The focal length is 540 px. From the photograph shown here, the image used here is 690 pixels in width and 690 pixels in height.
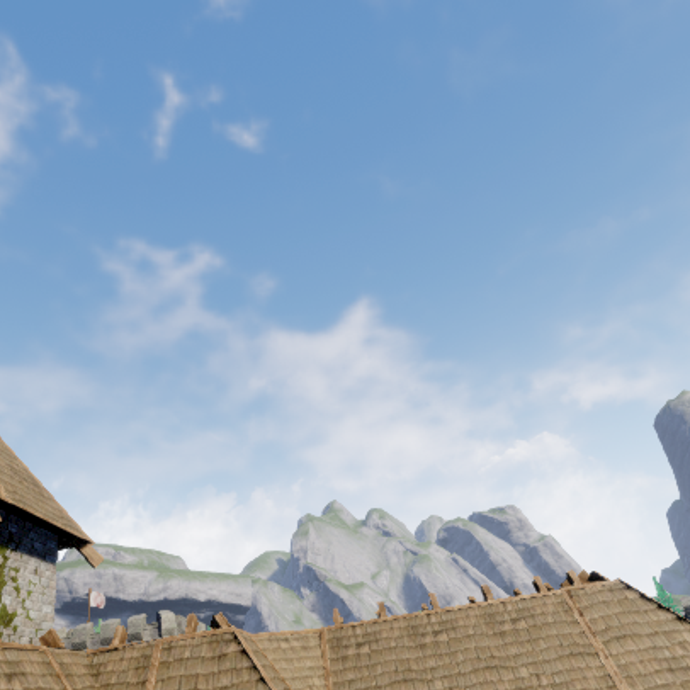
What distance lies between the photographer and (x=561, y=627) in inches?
468

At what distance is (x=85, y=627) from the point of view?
43885 millimetres

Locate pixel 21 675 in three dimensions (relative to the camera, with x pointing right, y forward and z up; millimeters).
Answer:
(-4888, 7173, -4996)

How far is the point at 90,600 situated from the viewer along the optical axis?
4812 centimetres

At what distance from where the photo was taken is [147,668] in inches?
362

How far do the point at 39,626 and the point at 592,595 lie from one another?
12.6 m

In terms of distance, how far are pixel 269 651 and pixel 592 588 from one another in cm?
776

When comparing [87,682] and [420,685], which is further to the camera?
[420,685]

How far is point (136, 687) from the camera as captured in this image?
8.85 metres

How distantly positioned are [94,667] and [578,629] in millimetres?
10318

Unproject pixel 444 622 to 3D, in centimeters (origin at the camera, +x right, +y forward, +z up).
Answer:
(233, 1229, -665)

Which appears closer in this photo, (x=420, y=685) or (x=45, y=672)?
(x=45, y=672)

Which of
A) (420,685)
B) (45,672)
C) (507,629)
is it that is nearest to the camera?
(45,672)

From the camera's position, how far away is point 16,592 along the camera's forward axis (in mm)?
10150

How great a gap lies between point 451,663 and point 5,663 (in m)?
8.82

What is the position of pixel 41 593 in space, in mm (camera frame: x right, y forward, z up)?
(-6843, 11011, -5633)

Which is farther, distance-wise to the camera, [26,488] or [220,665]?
[26,488]

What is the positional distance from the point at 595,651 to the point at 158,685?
9062 millimetres

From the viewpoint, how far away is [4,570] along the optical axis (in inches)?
392

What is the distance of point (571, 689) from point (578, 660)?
0.73 m

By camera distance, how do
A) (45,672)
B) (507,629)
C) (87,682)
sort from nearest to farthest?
(45,672), (87,682), (507,629)

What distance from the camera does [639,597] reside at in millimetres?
12456

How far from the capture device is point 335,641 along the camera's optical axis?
12.1 meters
